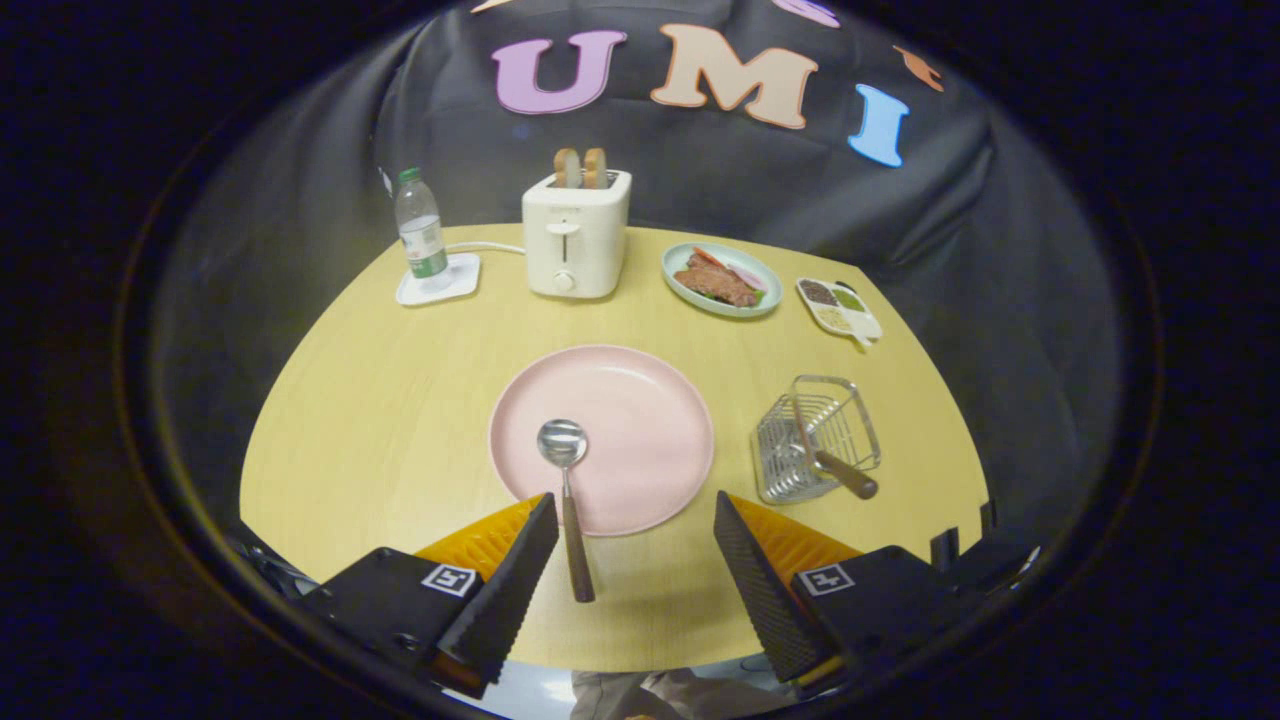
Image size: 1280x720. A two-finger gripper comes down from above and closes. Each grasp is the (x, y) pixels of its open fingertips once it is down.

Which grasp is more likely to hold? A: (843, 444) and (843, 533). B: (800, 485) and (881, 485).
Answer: A

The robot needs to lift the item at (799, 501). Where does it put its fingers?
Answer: [[832, 432], [869, 449]]

